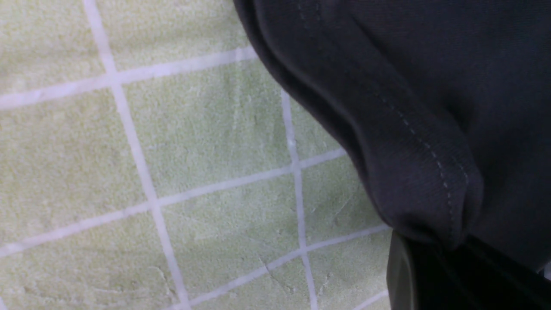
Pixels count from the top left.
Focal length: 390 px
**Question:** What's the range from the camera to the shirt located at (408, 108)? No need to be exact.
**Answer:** Approximately 4in

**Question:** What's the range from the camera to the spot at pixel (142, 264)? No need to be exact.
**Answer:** Approximately 5in

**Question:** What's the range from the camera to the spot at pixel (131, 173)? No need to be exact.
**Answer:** Approximately 5in

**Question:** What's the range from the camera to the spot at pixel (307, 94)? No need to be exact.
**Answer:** Approximately 4in

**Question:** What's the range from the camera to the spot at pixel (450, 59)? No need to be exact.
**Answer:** Approximately 5in

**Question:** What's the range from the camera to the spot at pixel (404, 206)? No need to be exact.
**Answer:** Approximately 4in

